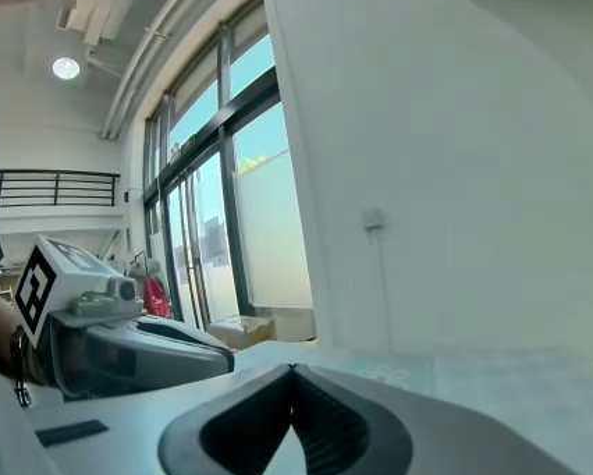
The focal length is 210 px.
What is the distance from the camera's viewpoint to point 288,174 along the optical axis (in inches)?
63.23

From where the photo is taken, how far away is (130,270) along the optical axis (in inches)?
96.81

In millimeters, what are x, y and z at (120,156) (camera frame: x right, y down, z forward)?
(-4302, -2109, 4178)

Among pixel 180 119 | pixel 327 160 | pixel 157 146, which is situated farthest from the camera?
pixel 157 146

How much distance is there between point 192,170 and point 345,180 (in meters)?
2.242

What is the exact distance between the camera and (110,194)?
3875 millimetres

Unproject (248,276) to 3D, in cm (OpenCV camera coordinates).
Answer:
(-44.5, 35.5, 187.5)

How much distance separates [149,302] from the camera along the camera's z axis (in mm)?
2268

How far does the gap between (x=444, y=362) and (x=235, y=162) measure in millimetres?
2157

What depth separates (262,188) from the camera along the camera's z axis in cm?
177.5

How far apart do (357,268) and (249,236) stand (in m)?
1.175

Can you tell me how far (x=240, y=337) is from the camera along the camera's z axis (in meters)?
1.229

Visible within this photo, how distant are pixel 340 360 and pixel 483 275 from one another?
0.627 meters

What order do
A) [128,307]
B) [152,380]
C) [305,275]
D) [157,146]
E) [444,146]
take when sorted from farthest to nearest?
[157,146], [305,275], [444,146], [128,307], [152,380]

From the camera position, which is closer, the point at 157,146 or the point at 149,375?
the point at 149,375

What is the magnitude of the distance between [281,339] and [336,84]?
1852 mm

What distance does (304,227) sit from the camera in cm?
109.2

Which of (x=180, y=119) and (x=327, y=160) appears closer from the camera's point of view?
(x=327, y=160)

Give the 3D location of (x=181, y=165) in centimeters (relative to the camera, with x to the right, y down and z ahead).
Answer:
(-150.7, -98.5, 254.3)

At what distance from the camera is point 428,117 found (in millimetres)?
750

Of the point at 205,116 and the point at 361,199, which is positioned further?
the point at 205,116

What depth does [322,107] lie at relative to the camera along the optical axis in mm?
1047

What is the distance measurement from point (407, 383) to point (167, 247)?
322.5cm
